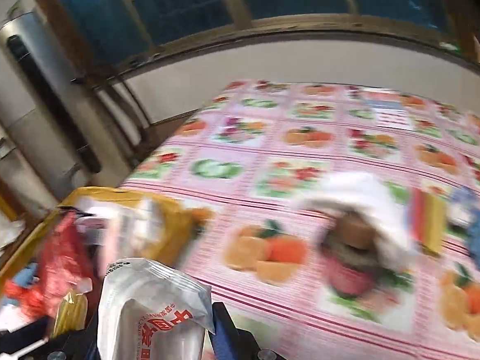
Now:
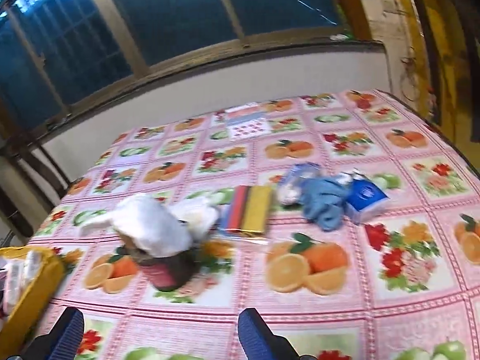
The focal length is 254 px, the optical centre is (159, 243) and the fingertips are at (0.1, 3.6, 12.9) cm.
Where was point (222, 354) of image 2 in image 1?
out of view
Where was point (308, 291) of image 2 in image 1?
[466, 333]
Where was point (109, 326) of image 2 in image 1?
[270, 332]
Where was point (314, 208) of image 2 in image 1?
[479, 243]
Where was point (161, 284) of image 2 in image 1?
[347, 289]
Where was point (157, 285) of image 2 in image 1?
[338, 288]
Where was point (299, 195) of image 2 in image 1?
[472, 222]
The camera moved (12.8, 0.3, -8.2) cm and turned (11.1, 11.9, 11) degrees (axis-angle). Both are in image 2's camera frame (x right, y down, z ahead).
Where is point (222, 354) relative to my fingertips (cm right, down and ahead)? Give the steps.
Same point in image 1: out of view, so can't triangulate
Depth by eye ≈ 20.0 cm
Right of the camera ≈ 5.5 cm
Down from the camera ≈ 9.6 cm
Offset = (right, down, depth) − fingertips = (5.5, 9.6, 20.0) − (0.1, 3.6, 12.9) = (5.4, 6.0, 7.1) cm
Between the fingers? no
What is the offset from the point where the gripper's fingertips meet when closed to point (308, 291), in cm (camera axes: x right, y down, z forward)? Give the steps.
Same point in image 1: (466, 333)
Lens distortion: too large to triangulate
Depth by eye ≈ 20.2 cm
Right of the camera ≈ 13.8 cm
Down from the camera ≈ 4.4 cm
Offset = (right, down, depth) − fingertips = (13.8, 4.4, 20.2) − (0.1, 3.6, 12.9) = (13.7, 0.8, 7.3) cm
Between the fingers? no
